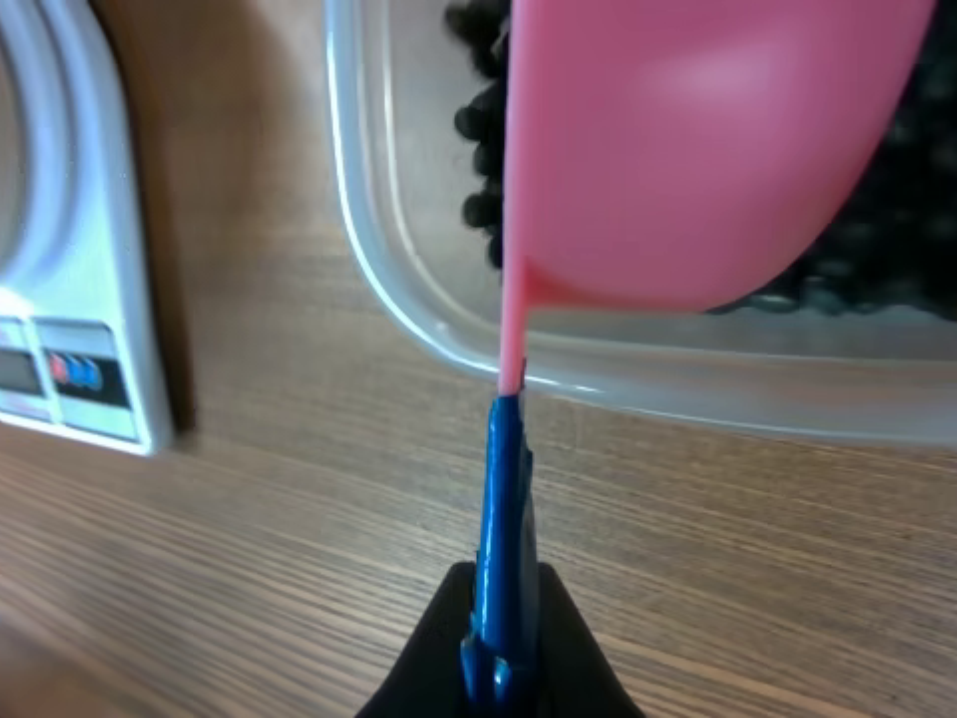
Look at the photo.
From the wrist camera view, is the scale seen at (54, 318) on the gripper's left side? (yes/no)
yes
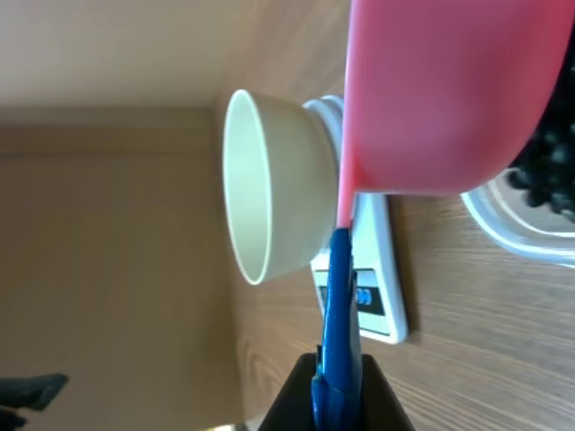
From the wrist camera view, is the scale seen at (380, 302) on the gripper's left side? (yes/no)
no
